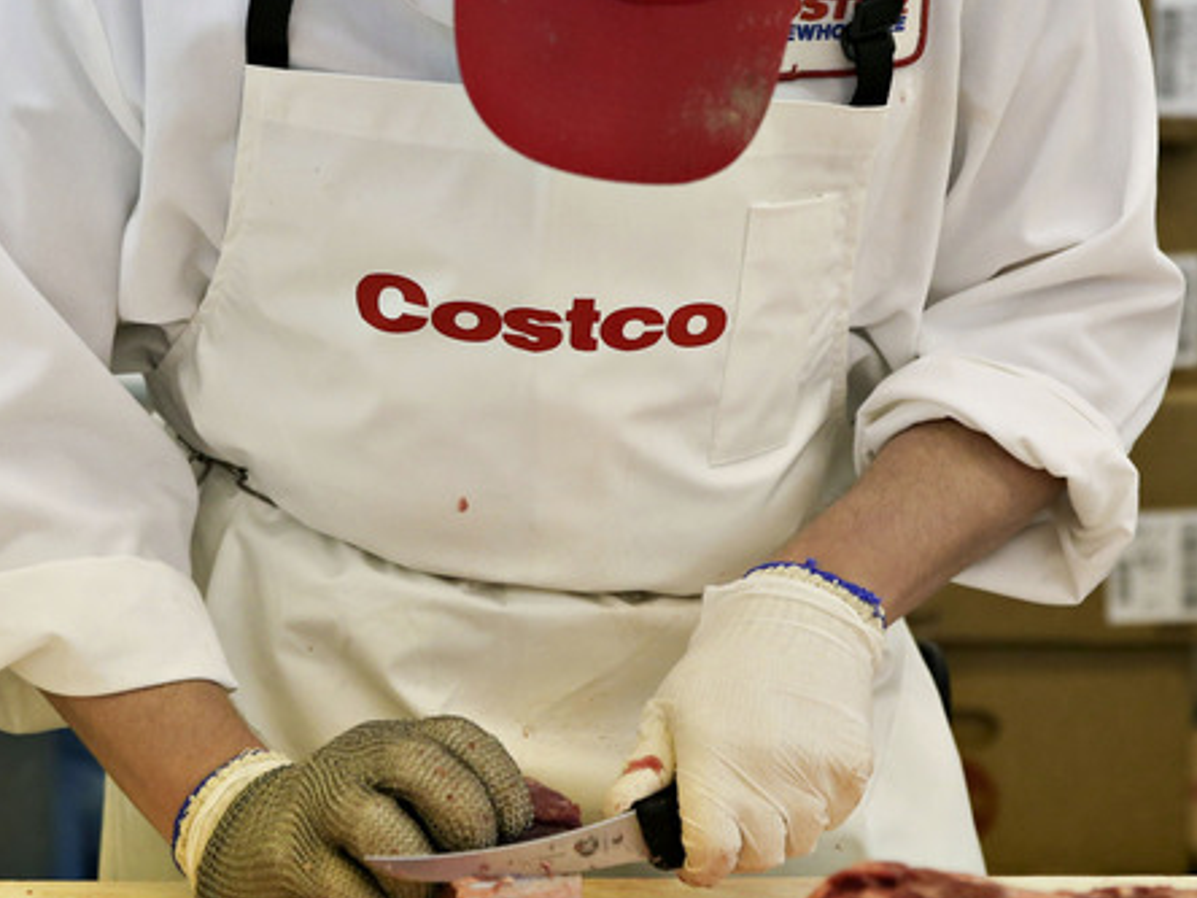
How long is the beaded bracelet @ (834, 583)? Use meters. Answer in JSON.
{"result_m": 0.06}
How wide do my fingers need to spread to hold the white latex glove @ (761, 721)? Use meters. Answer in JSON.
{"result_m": 0.10}
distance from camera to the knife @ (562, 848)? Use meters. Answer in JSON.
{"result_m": 1.20}
